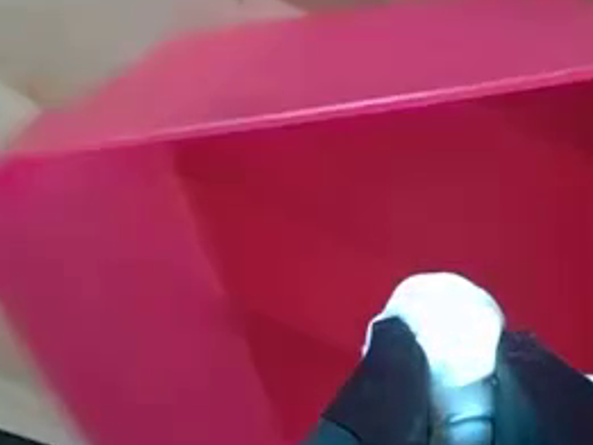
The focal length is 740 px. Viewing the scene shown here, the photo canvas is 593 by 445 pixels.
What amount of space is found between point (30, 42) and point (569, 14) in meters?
0.12

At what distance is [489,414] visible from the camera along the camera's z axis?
0.09 meters

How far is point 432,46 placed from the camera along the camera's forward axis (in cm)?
12.5

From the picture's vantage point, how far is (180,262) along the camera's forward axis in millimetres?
197

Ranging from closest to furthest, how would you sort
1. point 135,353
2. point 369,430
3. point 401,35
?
1. point 369,430
2. point 401,35
3. point 135,353

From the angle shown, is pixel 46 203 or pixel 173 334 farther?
pixel 173 334

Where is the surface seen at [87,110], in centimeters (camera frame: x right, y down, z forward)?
(-3.5, -1.9, 13.4)

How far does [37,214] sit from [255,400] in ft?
0.39

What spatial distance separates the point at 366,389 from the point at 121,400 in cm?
9.7

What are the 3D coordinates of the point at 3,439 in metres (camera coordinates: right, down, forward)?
(-0.102, 0.076, 0.275)

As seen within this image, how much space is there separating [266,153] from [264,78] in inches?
2.41

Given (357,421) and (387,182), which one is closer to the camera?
(357,421)

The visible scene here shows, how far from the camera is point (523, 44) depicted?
0.11m

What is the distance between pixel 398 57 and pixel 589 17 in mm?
36

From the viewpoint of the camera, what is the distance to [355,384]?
0.08 m

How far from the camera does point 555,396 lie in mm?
76

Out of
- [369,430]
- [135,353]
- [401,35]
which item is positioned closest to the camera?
[369,430]

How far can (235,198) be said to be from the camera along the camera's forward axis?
19.8cm

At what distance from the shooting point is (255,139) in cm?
18.8

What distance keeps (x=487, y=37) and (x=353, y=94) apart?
30mm

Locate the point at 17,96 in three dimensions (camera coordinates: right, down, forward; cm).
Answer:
(-6.7, -3.1, 19.2)

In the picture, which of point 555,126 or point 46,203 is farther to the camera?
point 555,126

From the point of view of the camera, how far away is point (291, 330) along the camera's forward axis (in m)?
0.22
